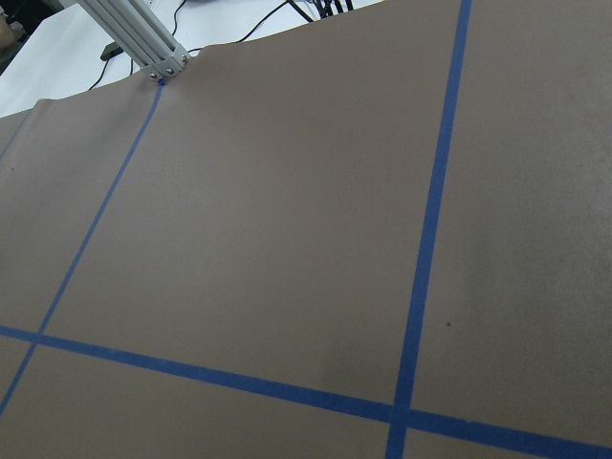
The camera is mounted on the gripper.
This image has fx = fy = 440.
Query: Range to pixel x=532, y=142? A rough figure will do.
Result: 300 millimetres.
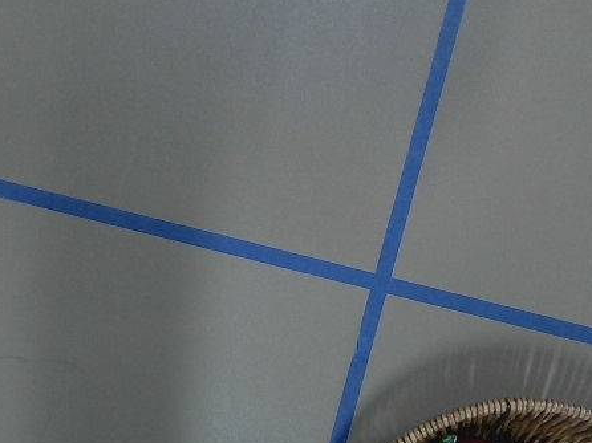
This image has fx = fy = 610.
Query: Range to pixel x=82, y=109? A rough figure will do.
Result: 348 millimetres.
